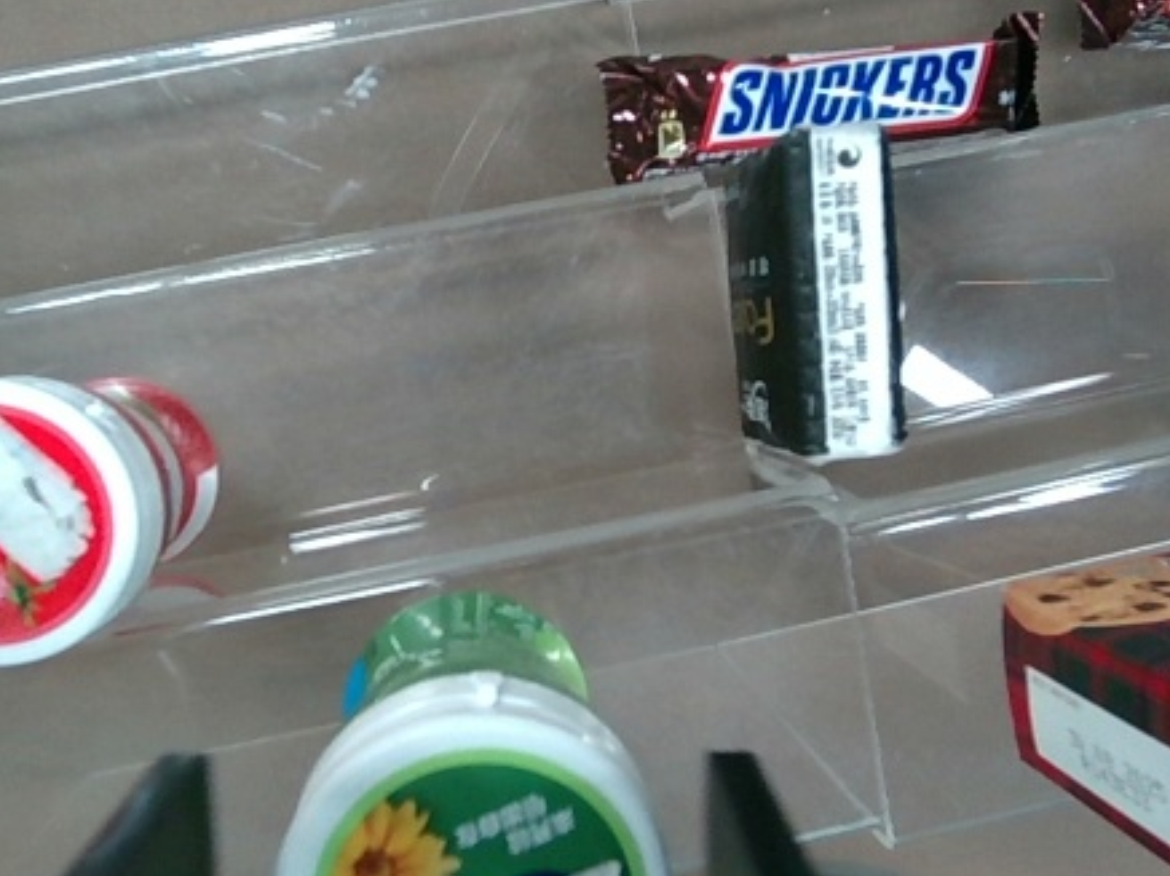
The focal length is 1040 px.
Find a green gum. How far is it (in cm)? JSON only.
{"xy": [467, 869], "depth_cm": 13.7}
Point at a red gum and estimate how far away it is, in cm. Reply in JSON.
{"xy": [20, 515], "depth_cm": 19.1}
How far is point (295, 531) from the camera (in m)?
0.36
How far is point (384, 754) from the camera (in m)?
0.14
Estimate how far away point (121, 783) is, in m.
0.23
